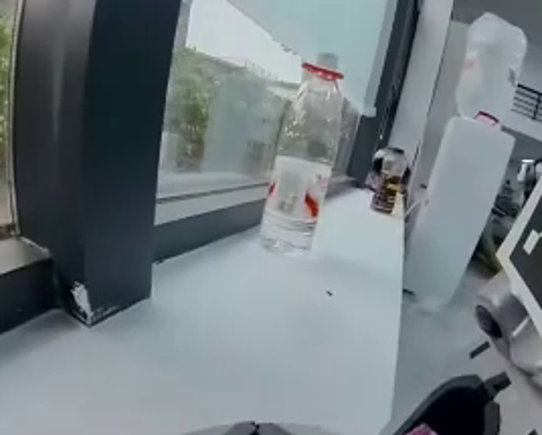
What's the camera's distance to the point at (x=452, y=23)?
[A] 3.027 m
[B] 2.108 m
B
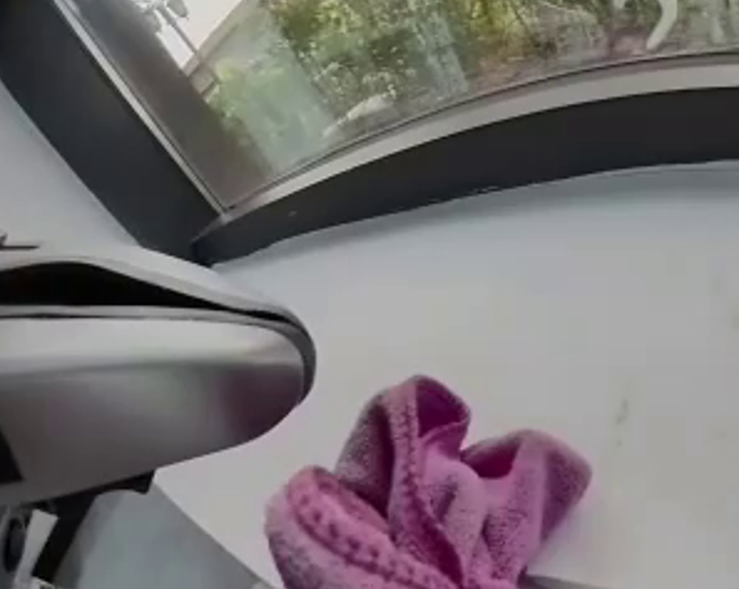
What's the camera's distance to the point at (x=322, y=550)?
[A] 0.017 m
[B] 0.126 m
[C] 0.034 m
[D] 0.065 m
D
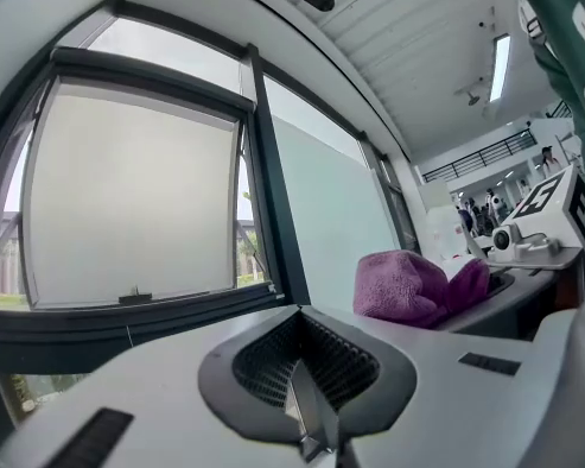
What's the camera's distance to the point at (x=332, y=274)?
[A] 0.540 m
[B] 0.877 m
B
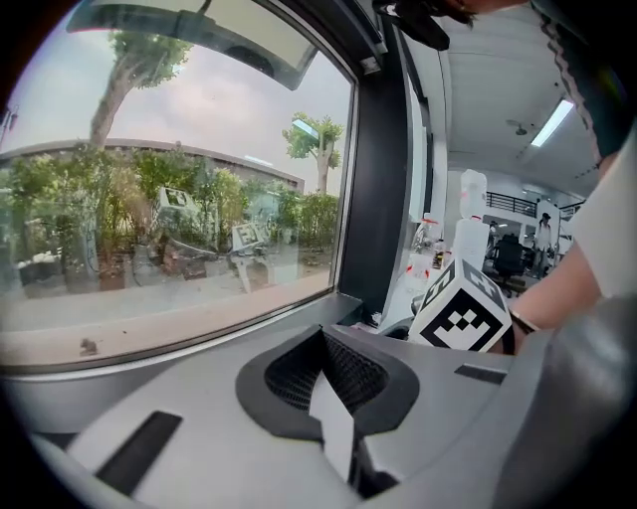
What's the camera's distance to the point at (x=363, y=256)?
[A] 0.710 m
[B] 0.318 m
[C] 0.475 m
B
